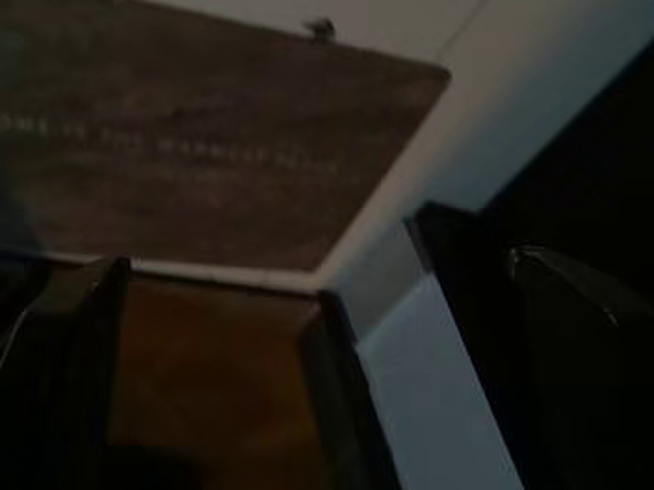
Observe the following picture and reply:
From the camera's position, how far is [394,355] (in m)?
1.056

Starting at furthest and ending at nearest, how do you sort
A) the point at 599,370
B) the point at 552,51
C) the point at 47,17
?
the point at 552,51 > the point at 47,17 > the point at 599,370

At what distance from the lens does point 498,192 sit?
41.81 inches

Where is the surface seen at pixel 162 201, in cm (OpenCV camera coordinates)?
(-20.0, -5.4, 89.7)

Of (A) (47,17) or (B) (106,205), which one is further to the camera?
(B) (106,205)

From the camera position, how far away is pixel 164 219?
36.47 inches

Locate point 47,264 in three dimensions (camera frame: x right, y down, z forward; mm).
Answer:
(-355, 25, 932)

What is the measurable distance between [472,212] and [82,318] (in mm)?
1030

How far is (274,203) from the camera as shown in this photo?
3.131ft

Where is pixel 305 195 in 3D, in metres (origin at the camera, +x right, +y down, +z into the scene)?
(-0.028, -0.064, 0.957)

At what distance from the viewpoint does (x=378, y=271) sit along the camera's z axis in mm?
1091

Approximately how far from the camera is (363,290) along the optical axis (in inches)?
43.98

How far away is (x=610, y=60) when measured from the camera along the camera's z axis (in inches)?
35.67

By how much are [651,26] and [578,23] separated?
0.334 ft

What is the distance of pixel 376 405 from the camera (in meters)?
1.084

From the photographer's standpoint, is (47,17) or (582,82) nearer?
(47,17)

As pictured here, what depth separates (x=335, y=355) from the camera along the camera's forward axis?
3.695ft

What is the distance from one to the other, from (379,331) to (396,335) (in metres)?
0.036

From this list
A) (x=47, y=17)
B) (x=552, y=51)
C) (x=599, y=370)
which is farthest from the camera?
(x=552, y=51)

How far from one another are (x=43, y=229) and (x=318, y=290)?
0.434m

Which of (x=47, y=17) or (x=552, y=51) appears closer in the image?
(x=47, y=17)

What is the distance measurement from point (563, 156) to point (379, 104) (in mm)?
270

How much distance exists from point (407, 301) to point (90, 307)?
0.964m
